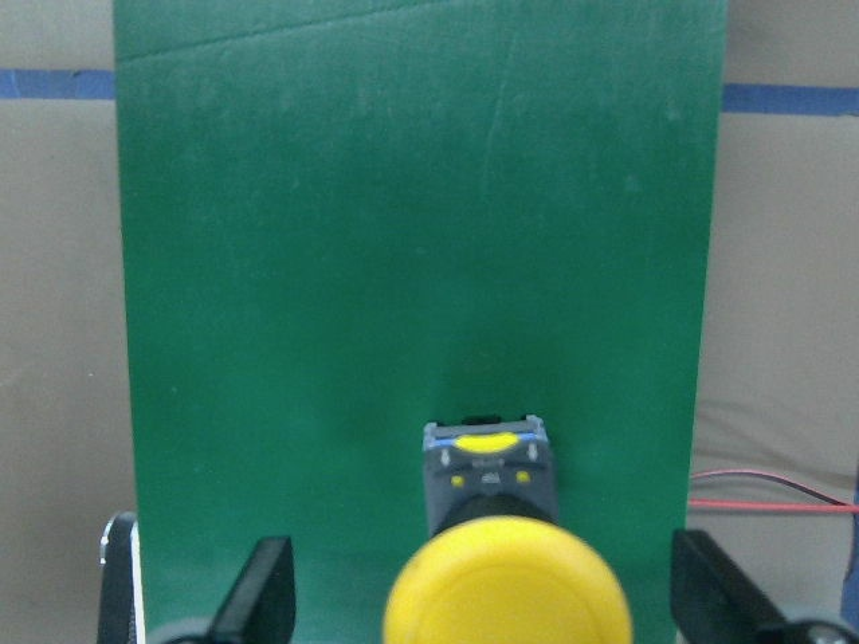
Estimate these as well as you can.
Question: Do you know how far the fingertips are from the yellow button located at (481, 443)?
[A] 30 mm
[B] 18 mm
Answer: [A]

